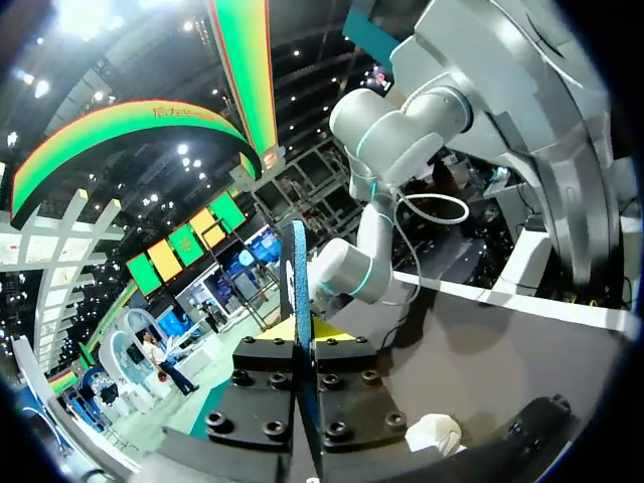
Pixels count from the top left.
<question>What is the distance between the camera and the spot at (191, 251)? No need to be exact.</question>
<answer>618 cm</answer>
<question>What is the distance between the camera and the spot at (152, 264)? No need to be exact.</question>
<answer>559 cm</answer>
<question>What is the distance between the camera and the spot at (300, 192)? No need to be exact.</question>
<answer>224 cm</answer>
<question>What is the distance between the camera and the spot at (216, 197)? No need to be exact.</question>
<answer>641 cm</answer>
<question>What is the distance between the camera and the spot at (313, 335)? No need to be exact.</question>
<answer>10 cm</answer>
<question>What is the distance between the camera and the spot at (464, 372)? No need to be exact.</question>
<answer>27 cm</answer>
